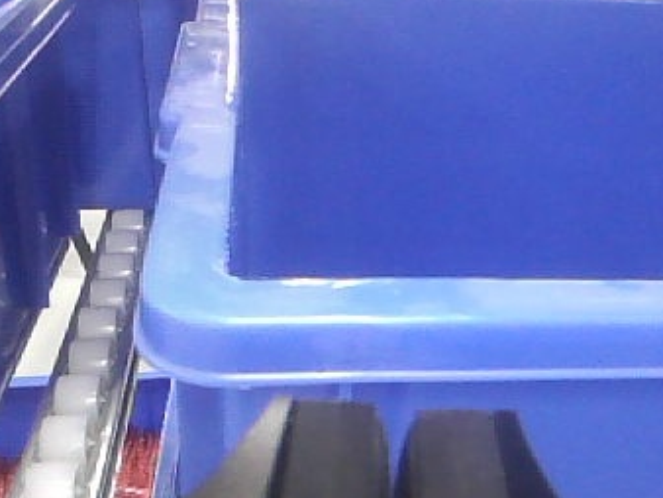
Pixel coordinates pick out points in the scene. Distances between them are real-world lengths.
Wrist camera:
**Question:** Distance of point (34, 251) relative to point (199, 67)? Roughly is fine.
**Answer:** 24 cm

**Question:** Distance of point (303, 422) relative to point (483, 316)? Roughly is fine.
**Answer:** 7 cm

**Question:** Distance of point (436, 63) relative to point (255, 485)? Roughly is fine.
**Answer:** 43 cm

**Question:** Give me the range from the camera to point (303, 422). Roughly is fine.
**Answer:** 12 cm

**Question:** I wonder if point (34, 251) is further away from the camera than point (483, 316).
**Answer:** yes

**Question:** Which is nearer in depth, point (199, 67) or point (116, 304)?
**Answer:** point (199, 67)

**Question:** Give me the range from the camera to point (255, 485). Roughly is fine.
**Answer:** 10 cm

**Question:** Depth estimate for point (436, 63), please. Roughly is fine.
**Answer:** 50 cm

